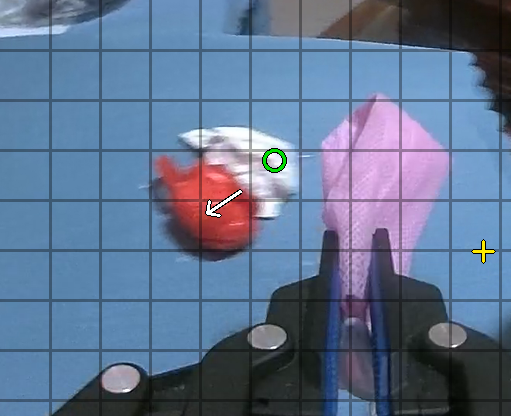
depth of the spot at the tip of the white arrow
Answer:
29.6 centimetres
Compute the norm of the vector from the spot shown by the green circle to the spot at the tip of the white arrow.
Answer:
6.9 centimetres
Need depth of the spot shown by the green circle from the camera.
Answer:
33.4 centimetres
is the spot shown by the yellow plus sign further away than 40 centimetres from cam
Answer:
no
